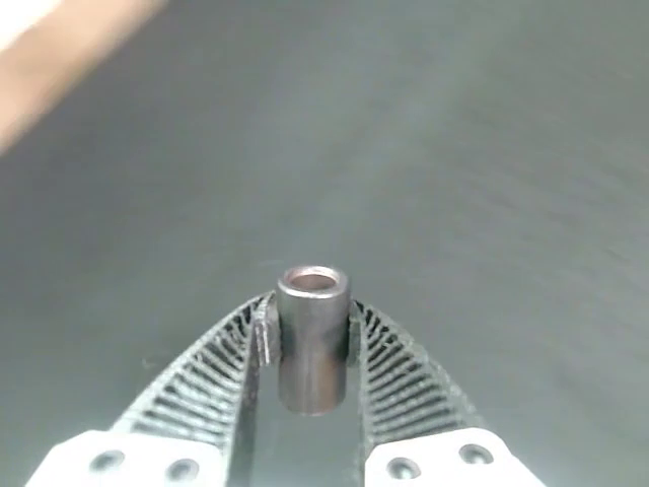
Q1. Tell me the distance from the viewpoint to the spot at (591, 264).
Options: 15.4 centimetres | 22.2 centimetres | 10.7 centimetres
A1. 22.2 centimetres

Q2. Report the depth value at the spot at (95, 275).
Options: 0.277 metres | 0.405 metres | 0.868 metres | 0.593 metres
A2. 0.277 metres

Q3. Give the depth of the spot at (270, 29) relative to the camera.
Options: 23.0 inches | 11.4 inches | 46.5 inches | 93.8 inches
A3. 11.4 inches

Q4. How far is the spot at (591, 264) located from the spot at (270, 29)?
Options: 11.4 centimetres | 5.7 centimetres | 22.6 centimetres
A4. 22.6 centimetres

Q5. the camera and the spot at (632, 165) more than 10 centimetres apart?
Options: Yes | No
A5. Yes

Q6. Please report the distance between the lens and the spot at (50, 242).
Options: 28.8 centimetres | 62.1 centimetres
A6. 28.8 centimetres

